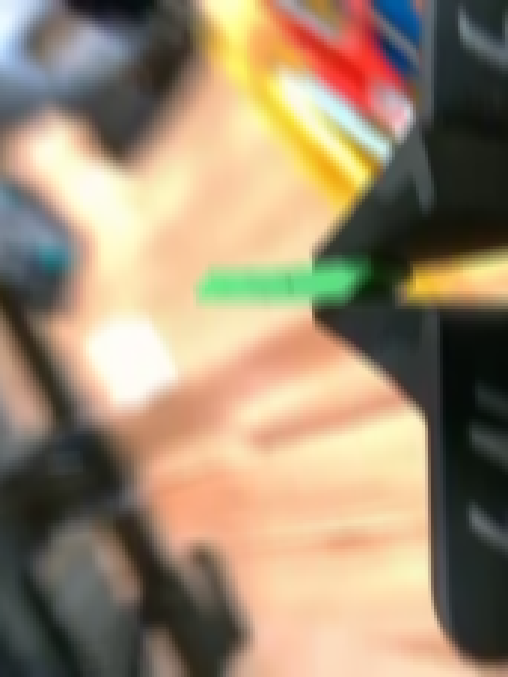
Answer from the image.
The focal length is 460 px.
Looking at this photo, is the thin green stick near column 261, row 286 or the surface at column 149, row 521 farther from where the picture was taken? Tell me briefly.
My answer is the surface at column 149, row 521.

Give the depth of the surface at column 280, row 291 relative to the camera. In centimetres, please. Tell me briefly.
10.5 centimeters.

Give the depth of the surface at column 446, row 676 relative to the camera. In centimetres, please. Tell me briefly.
It's about 37.1 centimeters away.

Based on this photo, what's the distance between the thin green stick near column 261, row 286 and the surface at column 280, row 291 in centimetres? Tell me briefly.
Approximately 0.7 centimeters.

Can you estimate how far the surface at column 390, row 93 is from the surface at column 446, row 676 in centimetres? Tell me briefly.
Straight line: 43.3 centimeters.

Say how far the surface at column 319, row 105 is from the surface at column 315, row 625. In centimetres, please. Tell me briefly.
Somewhere around 45.1 centimeters.

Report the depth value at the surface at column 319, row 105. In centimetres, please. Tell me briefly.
Somewhere near 27.0 centimeters.

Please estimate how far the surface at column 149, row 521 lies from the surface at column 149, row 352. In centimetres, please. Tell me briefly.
It comes to 22.9 centimeters.

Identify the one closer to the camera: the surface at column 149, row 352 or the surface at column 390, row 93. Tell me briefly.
Pretty sure it's the surface at column 390, row 93.

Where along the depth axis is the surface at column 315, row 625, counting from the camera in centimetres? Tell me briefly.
The camera is 44.3 centimeters from the surface at column 315, row 625.

